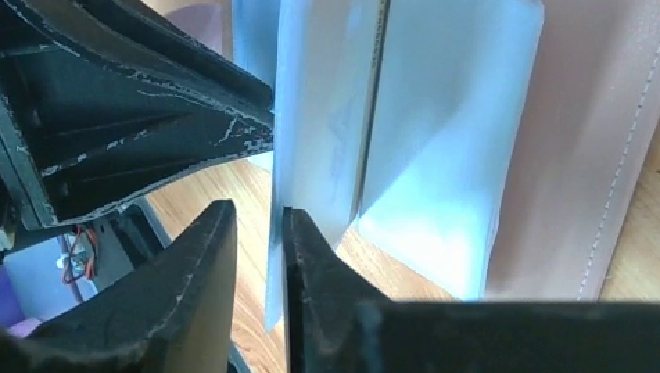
As seen in the photo, which lies farther from the camera: the spot at (251, 6) or the spot at (580, 46)? Format: JSON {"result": "spot at (251, 6)"}
Which is nearer in depth, the spot at (323, 14) or the spot at (606, 293)? Format: JSON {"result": "spot at (323, 14)"}
How far is the spot at (606, 293) to the spot at (580, 46), in m? Format: JSON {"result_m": 0.065}
Please report the distance between the lens and the spot at (591, 13). Measure in m. Format: JSON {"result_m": 0.136}
